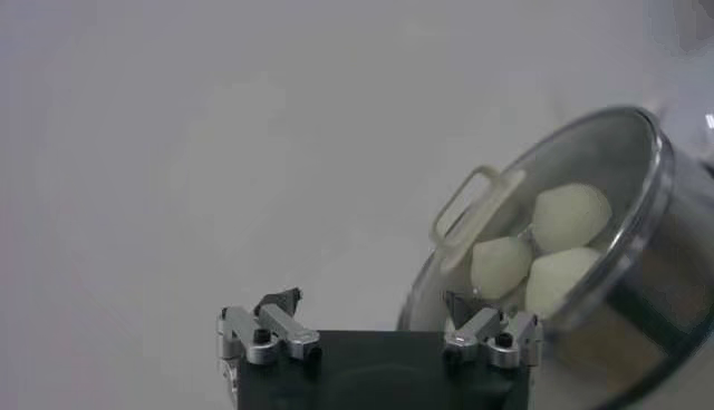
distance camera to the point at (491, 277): 15.9 inches
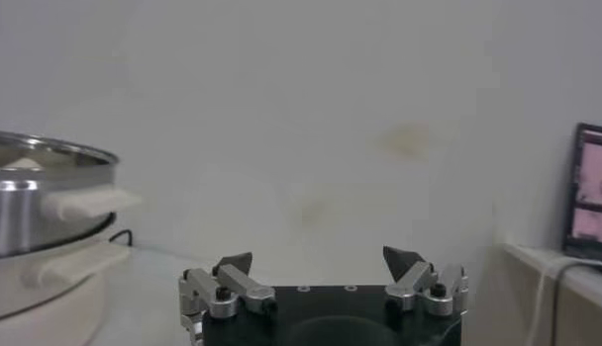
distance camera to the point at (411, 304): 6.0 inches
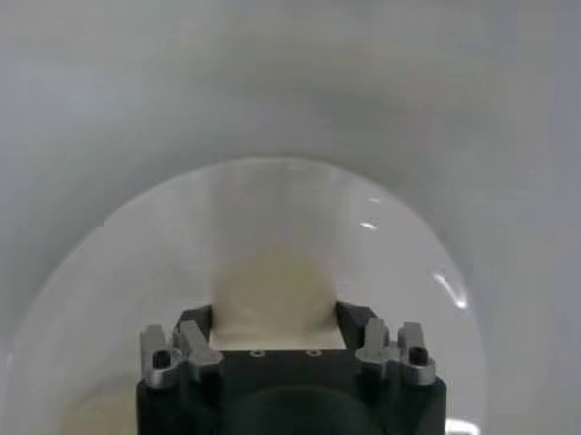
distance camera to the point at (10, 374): 7.7 inches
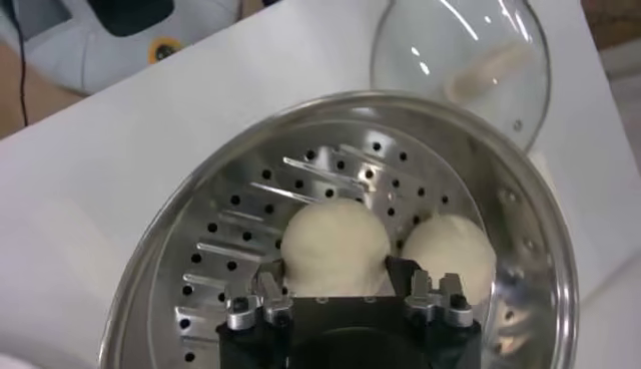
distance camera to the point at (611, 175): 21.2 inches
